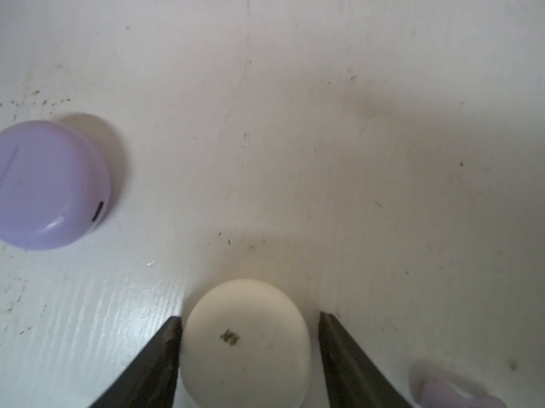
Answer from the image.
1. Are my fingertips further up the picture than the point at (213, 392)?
yes
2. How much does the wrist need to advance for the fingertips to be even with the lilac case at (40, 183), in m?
about 0.017 m
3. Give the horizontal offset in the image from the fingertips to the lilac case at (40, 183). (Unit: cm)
left by 7.9 cm
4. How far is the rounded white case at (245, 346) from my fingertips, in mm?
about 16 mm
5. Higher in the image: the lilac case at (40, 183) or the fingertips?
the lilac case at (40, 183)
